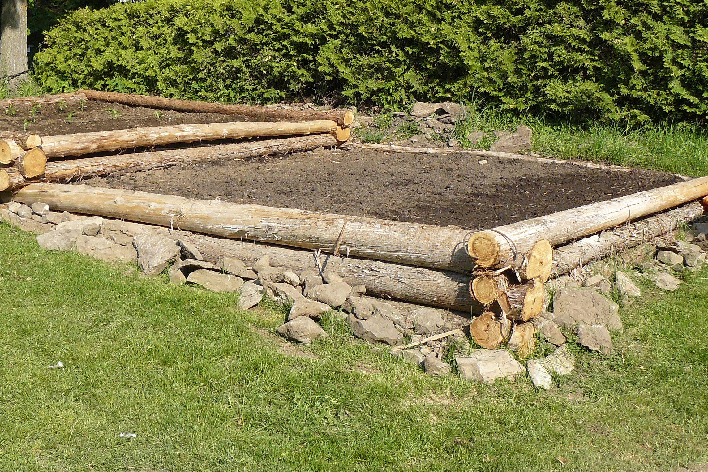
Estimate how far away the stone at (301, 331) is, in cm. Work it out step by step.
Opposite edges: (277, 328), (326, 335)
Actual size ≈ 28.9 cm
Size in the image = √((326 - 277)² + (335 - 328)²) = 49 px
Focal length ≈ 710 px
Depth = focal length · actual size / size in the image = 710 · 28.9 / 49 = 418.8 cm
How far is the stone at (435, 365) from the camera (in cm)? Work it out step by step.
Opposite edges: (423, 360), (449, 373)
Actual size ≈ 15.6 cm
Size in the image = √((449 - 423)² + (373 - 360)²) = 29 px
Depth = focal length · actual size / size in the image = 710 · 15.6 / 29 = 381.9 cm
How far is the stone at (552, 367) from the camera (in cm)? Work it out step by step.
Opposite edges: (530, 378), (574, 358)
Actual size ≈ 26.4 cm
Size in the image = √((574 - 530)² + (378 - 358)²) = 48 px
Depth = focal length · actual size / size in the image = 710 · 26.4 / 48 = 390.5 cm
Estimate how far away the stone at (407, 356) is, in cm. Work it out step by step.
Opposite edges: (391, 350), (422, 361)
Actual size ≈ 18.7 cm
Size in the image = √((422 - 391)² + (361 - 350)²) = 33 px
Depth = focal length · actual size / size in the image = 710 · 18.7 / 33 = 402.3 cm
